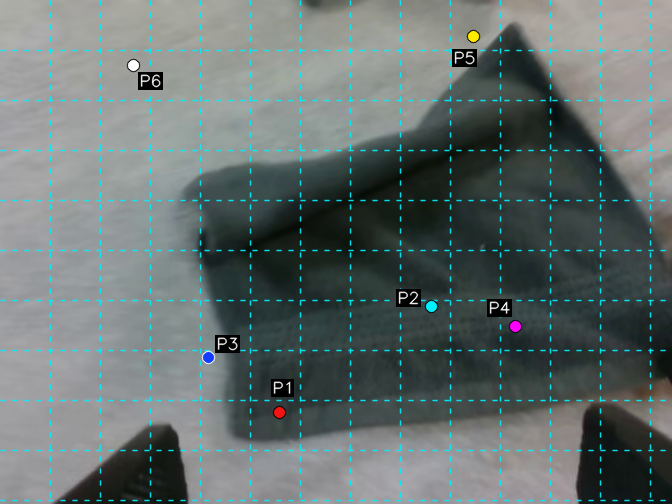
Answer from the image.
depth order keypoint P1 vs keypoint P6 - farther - Keypoint P6
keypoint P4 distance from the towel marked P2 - 4.8 centimeters
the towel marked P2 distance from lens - 35.8 centimeters
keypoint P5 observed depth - 45.3 centimeters
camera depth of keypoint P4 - 35.8 centimeters
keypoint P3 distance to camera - 32.7 centimeters
